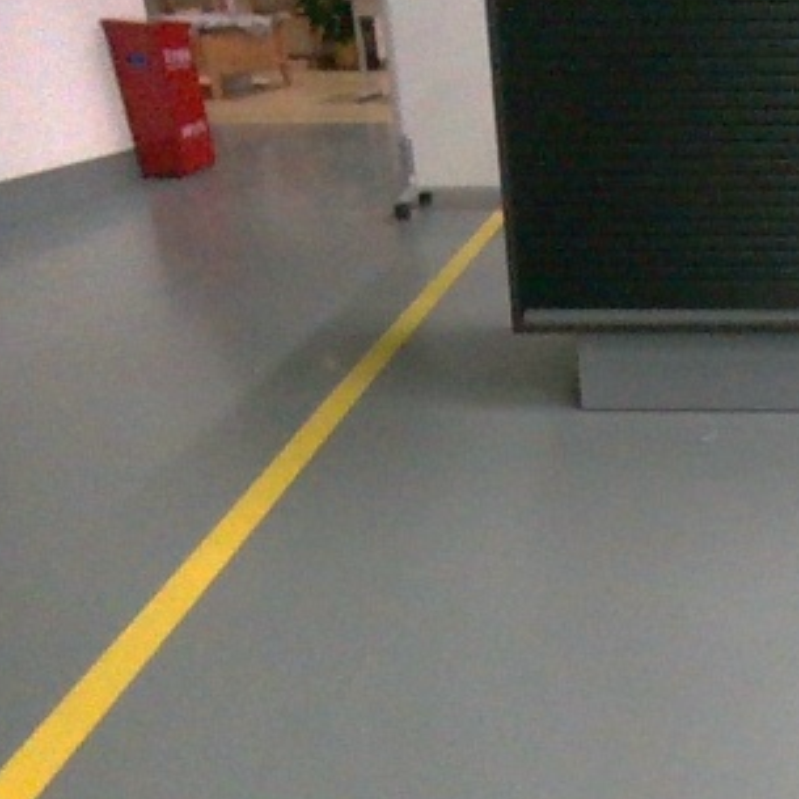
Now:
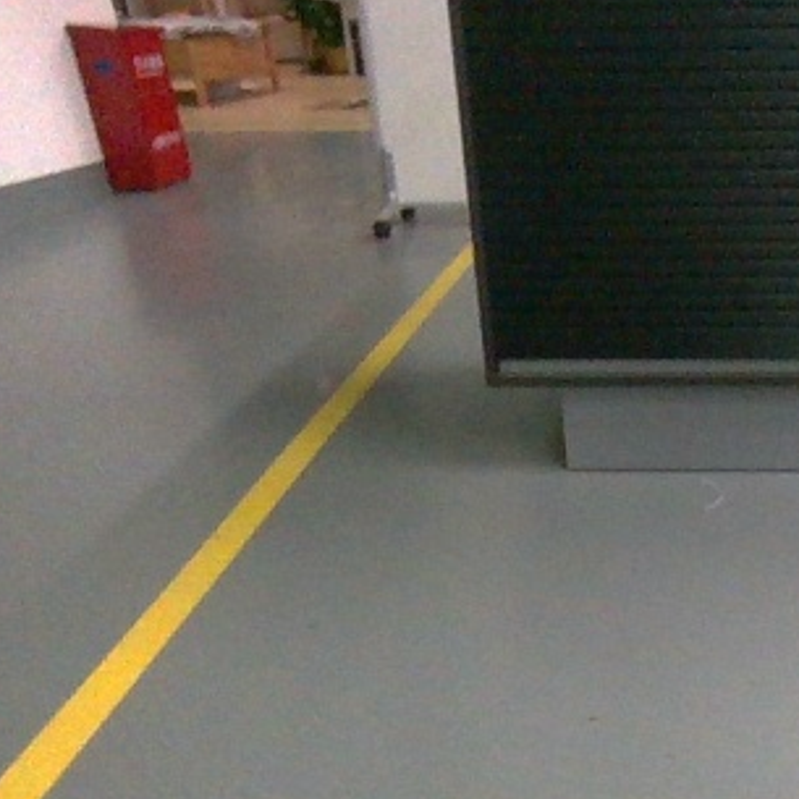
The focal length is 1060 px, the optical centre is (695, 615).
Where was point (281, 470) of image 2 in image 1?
[317, 427]
